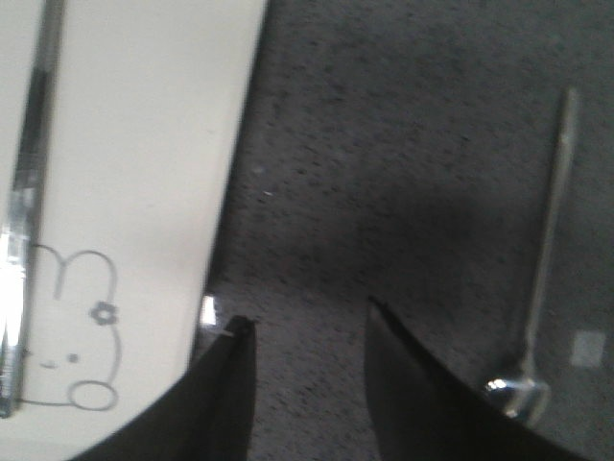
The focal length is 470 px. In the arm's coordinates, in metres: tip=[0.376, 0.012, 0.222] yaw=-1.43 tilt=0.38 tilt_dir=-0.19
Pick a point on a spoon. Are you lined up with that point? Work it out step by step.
Spoon: at (516, 391)
Spot straight below the gripper: (285, 288)
Error right in the image ≈ 0.114 m
Error up in the image ≈ -0.056 m
Image right, in the arm's axes = (cos(yaw), sin(yaw)) = (cos(-1.43), sin(-1.43)) = (0.140, -0.990)
Image up, in the arm's axes = (-sin(yaw), cos(yaw)) = (0.990, 0.140)
Move = error right · image right + error up · image up = 0.114 · (0.140, -0.990) + (-0.056) · (0.990, 0.140) = (-0.039, -0.121) m
Target = tip + move = (0.376, 0.012) + (-0.039, -0.121) = (0.337, -0.109) m
Distance to move = √((-0.039)² + (-0.121)²) = 0.127 m
Lined up (within 0.02 m)? 0.127 ≥ 0.02, so no
